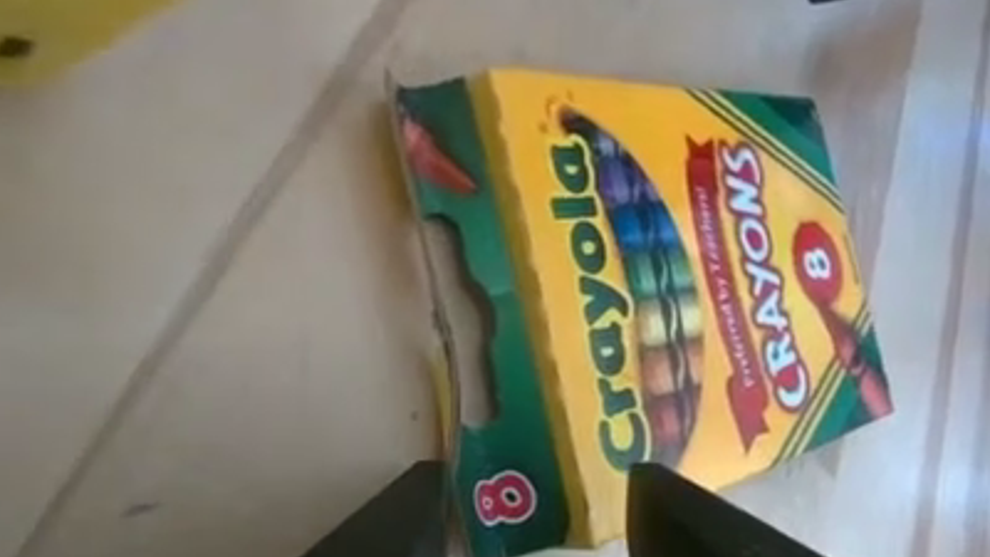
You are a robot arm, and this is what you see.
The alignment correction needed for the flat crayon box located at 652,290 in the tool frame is 1.8 centimetres to the right and 2.3 centimetres up.
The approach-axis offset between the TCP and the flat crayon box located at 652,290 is 2.3 centimetres.
